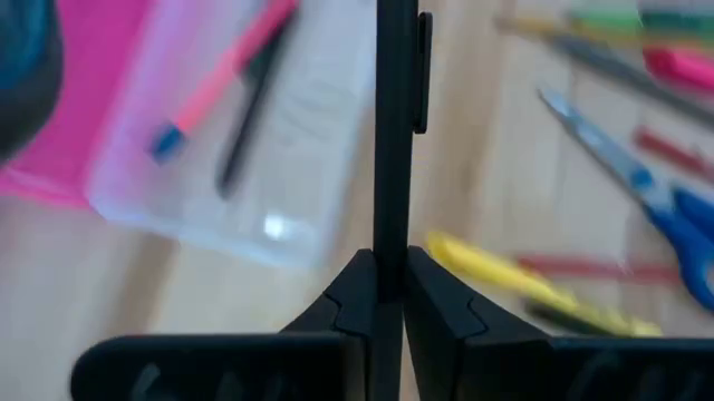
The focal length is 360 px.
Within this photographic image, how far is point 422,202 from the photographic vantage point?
0.221 metres

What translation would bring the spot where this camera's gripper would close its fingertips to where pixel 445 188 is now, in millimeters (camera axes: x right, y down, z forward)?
(43, -29, 112)

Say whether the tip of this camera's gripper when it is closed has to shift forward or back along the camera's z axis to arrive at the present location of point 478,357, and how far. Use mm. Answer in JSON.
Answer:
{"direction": "back", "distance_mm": 53}

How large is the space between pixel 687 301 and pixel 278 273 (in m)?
0.234

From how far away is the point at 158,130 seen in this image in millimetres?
227

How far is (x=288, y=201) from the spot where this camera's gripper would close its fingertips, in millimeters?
128

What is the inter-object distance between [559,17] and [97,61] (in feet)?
1.038

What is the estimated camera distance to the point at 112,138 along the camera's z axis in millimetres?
238

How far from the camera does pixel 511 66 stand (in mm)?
233

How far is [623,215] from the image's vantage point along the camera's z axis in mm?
211

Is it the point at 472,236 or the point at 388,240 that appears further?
the point at 472,236

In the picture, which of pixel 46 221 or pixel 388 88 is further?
pixel 46 221

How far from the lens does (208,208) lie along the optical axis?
8.87 inches

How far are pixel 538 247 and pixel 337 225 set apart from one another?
11.9 centimetres

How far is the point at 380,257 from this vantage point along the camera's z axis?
9.7cm

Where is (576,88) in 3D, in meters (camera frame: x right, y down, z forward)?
(0.138, -0.074, 0.228)

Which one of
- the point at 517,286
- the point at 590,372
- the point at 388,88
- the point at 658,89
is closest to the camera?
the point at 590,372

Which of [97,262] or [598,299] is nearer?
[598,299]

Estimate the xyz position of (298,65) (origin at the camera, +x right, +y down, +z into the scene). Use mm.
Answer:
(-41, -93, 241)

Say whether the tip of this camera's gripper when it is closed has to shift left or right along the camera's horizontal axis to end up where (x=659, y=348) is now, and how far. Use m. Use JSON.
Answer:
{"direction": "right", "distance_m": 0.019}

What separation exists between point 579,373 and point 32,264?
0.994 ft

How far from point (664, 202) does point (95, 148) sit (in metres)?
0.354

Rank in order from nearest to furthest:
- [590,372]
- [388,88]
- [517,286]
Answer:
[590,372], [388,88], [517,286]

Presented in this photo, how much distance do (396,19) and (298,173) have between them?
0.153 metres

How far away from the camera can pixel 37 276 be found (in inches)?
8.97

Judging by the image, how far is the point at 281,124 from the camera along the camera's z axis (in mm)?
234

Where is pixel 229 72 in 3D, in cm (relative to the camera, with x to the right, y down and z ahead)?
(-8.6, -8.7, 23.8)
